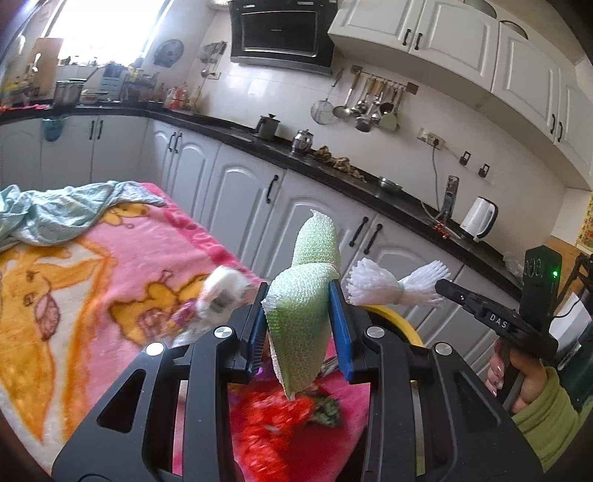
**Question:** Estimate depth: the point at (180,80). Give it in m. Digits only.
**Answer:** 1.610

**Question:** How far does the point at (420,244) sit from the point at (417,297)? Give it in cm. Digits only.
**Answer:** 58.2

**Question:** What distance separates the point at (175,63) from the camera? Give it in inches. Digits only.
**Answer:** 57.6

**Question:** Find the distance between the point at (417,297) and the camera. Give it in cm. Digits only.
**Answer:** 23.6

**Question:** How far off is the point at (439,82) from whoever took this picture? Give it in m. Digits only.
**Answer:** 0.856

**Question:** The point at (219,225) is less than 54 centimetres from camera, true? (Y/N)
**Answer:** N

